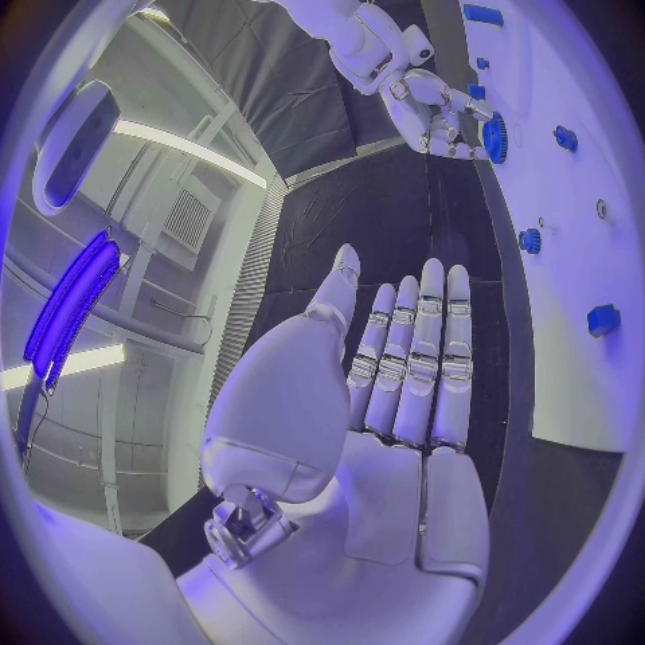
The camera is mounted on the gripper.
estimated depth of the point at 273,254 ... 129 centimeters
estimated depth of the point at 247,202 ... 180 centimeters
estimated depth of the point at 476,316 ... 52 centimeters
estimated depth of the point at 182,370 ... 161 centimeters
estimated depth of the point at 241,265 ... 157 centimeters
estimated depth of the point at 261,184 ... 160 centimeters
